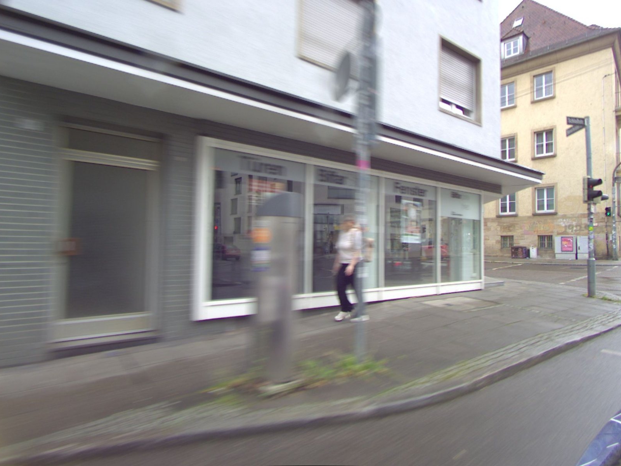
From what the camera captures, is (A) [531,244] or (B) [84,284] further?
(A) [531,244]

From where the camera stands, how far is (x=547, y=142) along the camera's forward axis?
1023 inches

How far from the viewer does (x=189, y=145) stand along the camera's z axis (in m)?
5.24

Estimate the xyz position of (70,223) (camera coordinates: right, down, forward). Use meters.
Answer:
(-2.89, -0.11, 4.68)

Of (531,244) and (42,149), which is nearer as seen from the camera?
(42,149)

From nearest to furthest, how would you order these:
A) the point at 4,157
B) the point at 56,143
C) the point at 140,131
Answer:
the point at 4,157
the point at 56,143
the point at 140,131

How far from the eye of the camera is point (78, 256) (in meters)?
4.68

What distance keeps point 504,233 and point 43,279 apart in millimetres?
28995

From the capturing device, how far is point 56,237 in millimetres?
4367

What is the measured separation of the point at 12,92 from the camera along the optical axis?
13.4ft

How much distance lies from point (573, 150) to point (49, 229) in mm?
28965

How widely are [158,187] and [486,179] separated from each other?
7986 mm

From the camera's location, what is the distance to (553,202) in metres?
25.8

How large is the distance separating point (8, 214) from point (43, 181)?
46cm

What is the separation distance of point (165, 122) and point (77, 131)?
102cm

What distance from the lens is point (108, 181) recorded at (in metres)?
4.91

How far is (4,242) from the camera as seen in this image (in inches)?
159

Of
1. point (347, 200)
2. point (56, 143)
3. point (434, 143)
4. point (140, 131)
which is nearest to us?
point (56, 143)

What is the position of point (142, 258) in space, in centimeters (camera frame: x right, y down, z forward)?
(-224, 32, 515)

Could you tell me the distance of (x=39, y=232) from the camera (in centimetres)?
422

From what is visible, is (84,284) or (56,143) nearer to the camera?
(56,143)

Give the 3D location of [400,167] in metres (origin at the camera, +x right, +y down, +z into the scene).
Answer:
(1.83, -1.27, 7.79)

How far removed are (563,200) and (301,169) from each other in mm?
25145
